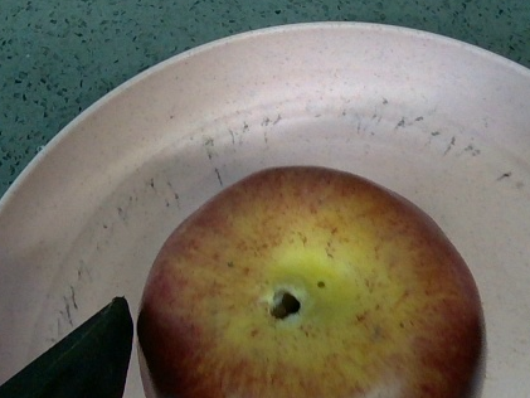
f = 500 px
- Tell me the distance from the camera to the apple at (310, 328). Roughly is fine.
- Around 9cm.
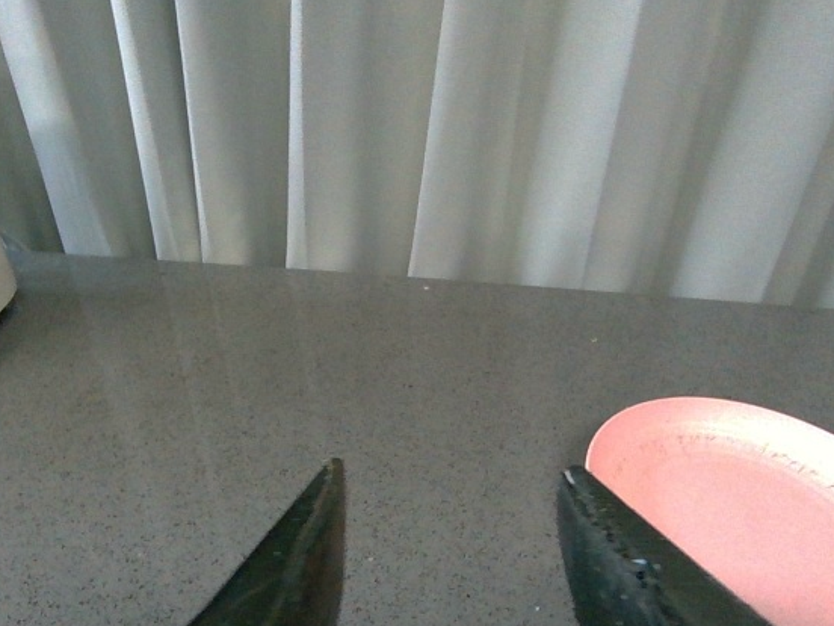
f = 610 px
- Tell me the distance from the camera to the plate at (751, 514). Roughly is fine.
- Around 41cm.
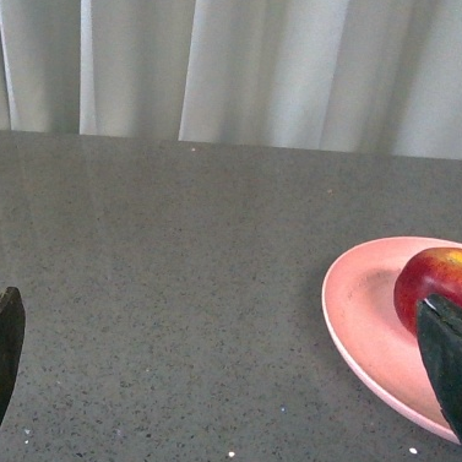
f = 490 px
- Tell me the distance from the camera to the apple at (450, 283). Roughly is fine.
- Around 37cm.
